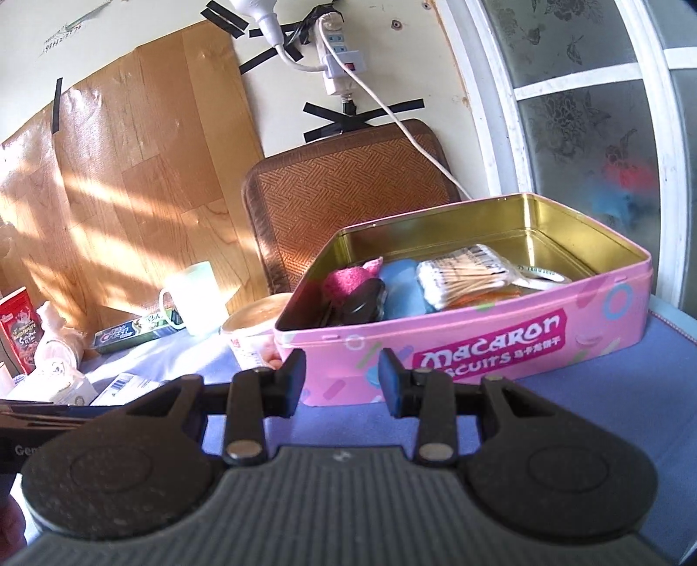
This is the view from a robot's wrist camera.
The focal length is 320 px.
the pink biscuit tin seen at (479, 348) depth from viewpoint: 19 cm
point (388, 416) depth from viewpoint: 21 cm
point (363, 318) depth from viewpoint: 26 cm
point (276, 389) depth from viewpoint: 9 cm
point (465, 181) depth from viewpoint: 59 cm
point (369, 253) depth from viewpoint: 50 cm
